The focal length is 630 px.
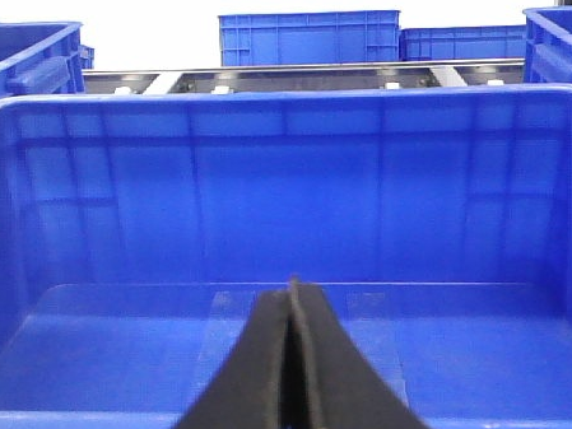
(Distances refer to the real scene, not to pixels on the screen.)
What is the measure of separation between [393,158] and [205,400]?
39.6 centimetres

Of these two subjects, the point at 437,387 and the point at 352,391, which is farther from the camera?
the point at 437,387

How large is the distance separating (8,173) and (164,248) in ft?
0.42

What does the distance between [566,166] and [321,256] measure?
0.19 meters

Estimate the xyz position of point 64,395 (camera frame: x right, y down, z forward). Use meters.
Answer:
(-0.143, 0.116, 0.416)

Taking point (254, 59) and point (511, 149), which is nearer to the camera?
point (511, 149)

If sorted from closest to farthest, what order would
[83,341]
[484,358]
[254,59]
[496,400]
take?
[496,400] < [484,358] < [83,341] < [254,59]

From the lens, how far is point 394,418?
0.07 meters

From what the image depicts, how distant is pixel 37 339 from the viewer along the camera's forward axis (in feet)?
1.52

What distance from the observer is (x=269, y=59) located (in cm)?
149.6

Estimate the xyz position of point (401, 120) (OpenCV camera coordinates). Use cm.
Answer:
(8.3, -6.8, 44.7)

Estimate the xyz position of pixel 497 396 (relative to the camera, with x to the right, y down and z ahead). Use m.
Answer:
(0.131, 0.112, 0.405)

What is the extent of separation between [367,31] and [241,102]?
110.7 centimetres

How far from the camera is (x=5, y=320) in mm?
456

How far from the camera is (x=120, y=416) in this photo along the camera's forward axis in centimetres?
18.1

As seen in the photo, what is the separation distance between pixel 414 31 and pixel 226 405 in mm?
1858

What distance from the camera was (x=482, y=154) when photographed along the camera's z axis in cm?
45.7

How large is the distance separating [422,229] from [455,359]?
0.10m

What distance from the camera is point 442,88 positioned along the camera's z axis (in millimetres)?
444

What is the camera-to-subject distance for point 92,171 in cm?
47.6

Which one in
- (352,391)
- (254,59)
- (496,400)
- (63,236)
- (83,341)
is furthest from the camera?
(254,59)

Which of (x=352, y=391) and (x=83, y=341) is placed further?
(x=83, y=341)

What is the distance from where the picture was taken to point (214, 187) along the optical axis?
1.564 ft
